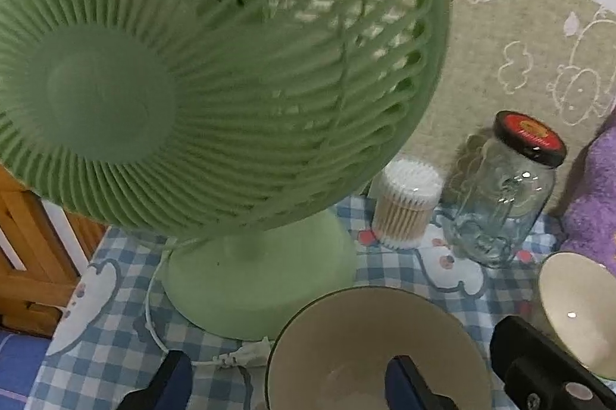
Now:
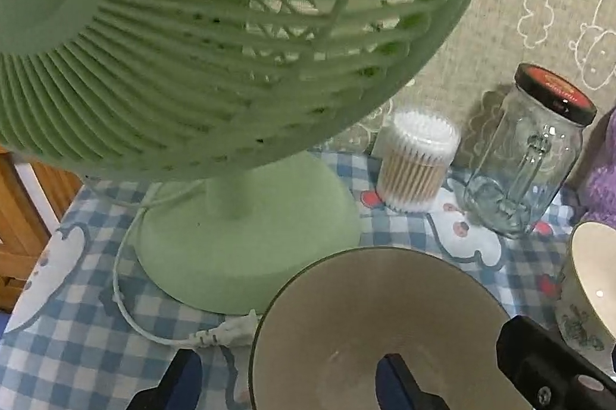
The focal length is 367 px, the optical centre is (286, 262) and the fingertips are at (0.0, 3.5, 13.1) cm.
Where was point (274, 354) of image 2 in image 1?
[284, 373]
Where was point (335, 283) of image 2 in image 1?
[336, 315]
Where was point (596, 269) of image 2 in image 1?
[568, 293]
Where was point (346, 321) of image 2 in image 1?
[344, 346]
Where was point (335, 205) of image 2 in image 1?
[335, 245]
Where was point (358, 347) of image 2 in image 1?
[354, 367]
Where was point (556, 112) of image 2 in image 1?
[528, 158]
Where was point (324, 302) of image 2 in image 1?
[324, 330]
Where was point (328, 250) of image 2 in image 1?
[330, 287]
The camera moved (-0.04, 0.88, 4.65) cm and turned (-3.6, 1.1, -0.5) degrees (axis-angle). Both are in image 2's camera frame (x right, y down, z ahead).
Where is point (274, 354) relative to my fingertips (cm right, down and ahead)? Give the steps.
Same point in image 1: (284, 373)
Lens distortion: small
With the camera's turn undone = (284, 373) rotated by (3.6, -1.1, 0.5) degrees = (276, 348)
Parallax in y = 348 - 354 = -6 px, too small to triangulate
Depth by eye ≈ 14.8 cm
Right of the camera = (x - centre x) * depth / focal length = (274 - 286) * 14.8 / 367 = -0.5 cm
Down from the camera = (y - centre y) * depth / focal length = (354 - 262) * 14.8 / 367 = 3.7 cm
Offset = (right, down, depth) - fingertips = (-0.5, 3.7, 14.8) - (0.0, 3.5, 13.1) = (-0.5, 0.2, 1.7) cm
Would the fingertips close on that exact spot? no
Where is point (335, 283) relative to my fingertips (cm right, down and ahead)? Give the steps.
Same point in image 1: (336, 315)
Lens distortion: too large to triangulate
Depth by eye ≈ 17.1 cm
Right of the camera = (x - centre x) * depth / focal length = (335 - 286) * 17.1 / 367 = 2.3 cm
Down from the camera = (y - centre y) * depth / focal length = (283 - 262) * 17.1 / 367 = 1.0 cm
Offset = (right, down, depth) - fingertips = (2.3, 1.0, 17.1) - (0.0, 3.5, 13.1) = (2.3, -2.5, 4.0) cm
Would the fingertips close on that exact spot? no
